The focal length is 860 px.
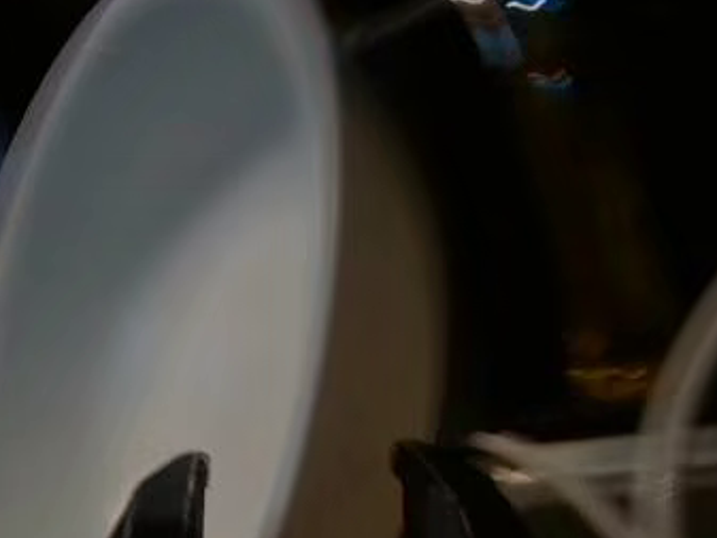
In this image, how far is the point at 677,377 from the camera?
15.16 inches

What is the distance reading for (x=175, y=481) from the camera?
9.1 cm

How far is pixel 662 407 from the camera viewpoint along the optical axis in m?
0.39

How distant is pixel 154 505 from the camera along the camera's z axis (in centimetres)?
8.5
